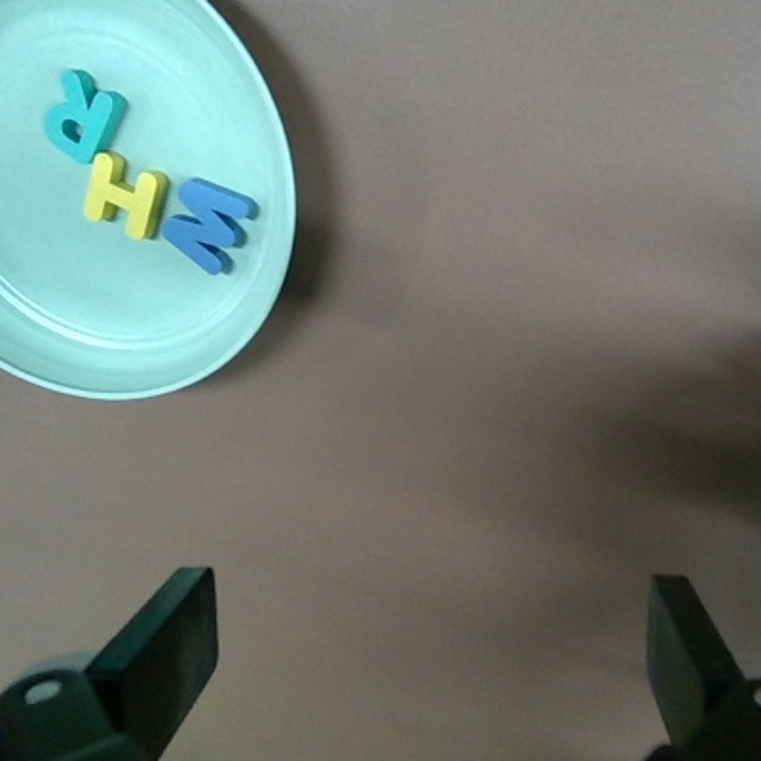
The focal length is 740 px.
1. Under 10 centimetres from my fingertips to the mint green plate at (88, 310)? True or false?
false
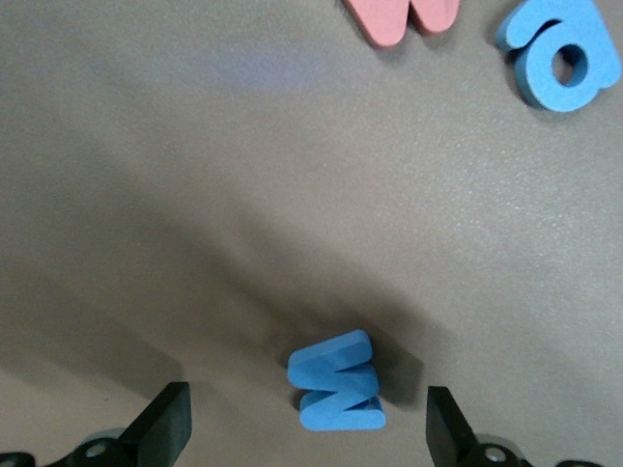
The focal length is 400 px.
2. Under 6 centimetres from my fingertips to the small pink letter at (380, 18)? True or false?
false
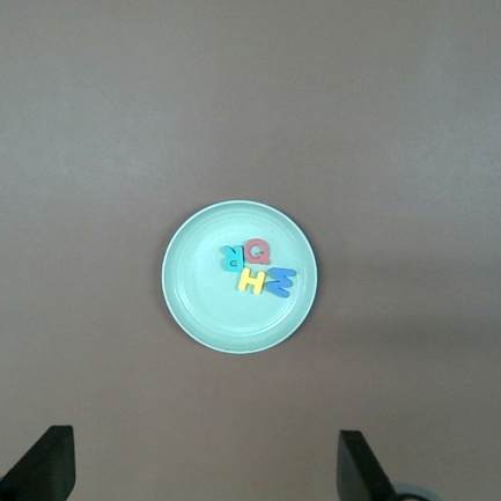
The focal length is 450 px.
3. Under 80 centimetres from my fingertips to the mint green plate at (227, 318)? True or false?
true
